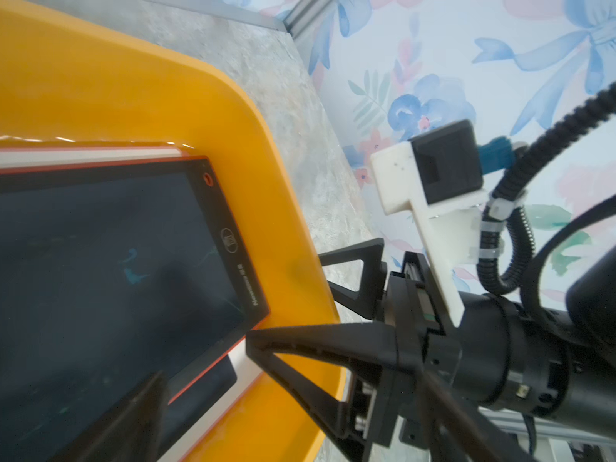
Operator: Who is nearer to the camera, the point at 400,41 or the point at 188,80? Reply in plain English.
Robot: The point at 188,80 is closer to the camera.
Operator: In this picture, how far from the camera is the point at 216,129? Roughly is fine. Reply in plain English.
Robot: I'd estimate 202mm.
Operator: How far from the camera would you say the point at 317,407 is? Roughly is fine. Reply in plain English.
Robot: About 129mm.
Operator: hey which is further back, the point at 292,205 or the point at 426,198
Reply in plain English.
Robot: The more distant is the point at 292,205.
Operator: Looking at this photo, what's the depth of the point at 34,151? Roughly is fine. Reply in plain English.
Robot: Estimated at 134mm.
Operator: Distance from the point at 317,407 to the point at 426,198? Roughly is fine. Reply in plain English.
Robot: I get 111mm.
